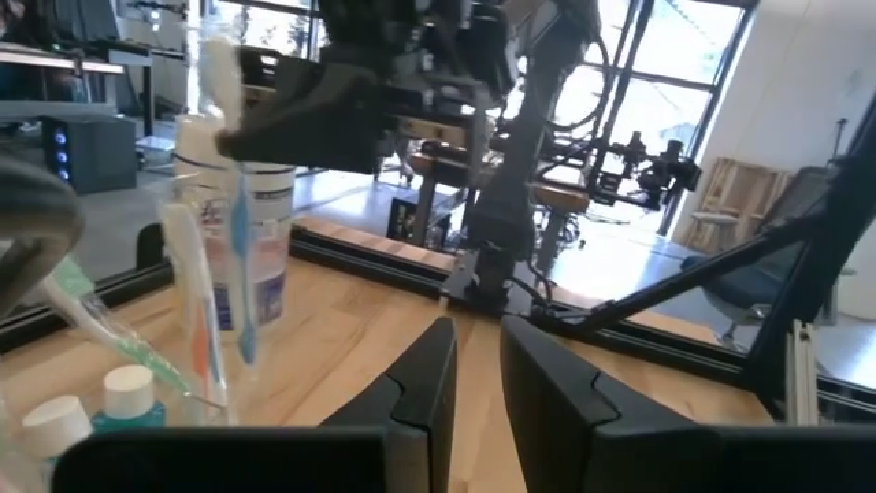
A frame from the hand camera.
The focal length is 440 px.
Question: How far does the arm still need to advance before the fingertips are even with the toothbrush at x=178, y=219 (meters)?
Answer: 0.134 m

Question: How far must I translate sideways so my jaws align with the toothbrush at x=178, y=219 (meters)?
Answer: left by 0.154 m

